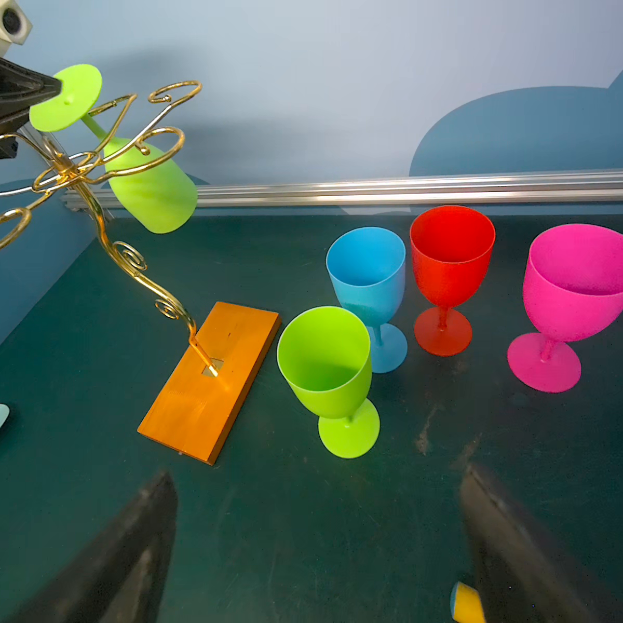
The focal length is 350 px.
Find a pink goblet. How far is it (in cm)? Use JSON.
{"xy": [586, 267], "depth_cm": 34.4}
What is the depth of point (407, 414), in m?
0.417
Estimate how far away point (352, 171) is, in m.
0.631
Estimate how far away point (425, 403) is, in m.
0.420
